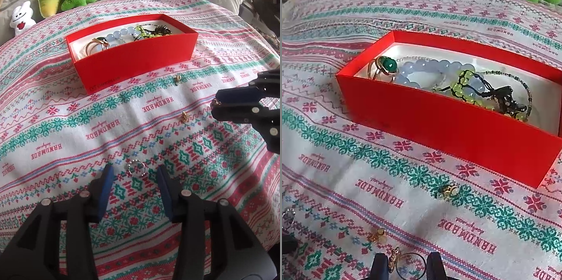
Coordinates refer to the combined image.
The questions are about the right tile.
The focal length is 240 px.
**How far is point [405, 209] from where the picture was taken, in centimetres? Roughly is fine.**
16 cm.

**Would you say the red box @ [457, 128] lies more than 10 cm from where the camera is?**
Yes.

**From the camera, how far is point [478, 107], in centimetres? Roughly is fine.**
15 cm.

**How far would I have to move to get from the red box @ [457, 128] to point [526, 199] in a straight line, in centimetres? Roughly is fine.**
7 cm.

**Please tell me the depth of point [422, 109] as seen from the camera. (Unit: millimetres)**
172 mm.

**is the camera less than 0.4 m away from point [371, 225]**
Yes.

